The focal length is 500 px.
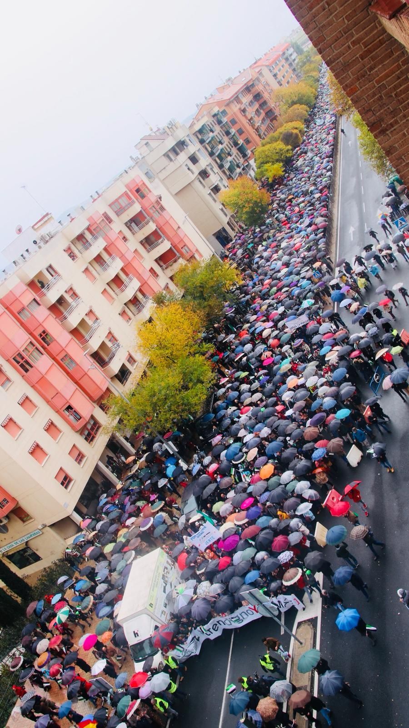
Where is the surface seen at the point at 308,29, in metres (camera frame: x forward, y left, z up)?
(7.02, -1.46, 4.66)

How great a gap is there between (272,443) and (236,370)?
12.5m

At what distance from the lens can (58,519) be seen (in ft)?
101

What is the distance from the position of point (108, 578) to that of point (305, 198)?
43.7 meters

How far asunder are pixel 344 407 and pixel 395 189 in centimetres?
2188

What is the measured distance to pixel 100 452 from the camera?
36750 millimetres

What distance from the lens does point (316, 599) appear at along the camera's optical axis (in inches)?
642

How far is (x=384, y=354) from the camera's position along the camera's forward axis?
21.4 metres

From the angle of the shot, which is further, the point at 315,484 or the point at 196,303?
the point at 196,303

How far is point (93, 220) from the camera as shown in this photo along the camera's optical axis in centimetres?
4959

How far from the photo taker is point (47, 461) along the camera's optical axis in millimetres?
31438

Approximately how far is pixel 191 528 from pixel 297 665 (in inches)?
403

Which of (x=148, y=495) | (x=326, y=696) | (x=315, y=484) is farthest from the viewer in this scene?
(x=148, y=495)

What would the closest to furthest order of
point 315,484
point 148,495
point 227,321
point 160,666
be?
1. point 160,666
2. point 315,484
3. point 148,495
4. point 227,321

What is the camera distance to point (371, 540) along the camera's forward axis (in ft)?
50.7

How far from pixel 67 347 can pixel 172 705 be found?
25786mm

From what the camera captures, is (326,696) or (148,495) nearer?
(326,696)

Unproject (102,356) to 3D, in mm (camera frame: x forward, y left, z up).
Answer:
(41906, 8471, 625)

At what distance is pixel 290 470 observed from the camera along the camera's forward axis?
67.4 ft

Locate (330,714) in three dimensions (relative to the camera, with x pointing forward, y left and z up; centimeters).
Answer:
(1295, -325, -901)

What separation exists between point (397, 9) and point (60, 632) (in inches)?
1017

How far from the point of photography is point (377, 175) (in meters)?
48.2

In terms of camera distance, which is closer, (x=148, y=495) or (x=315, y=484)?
(x=315, y=484)
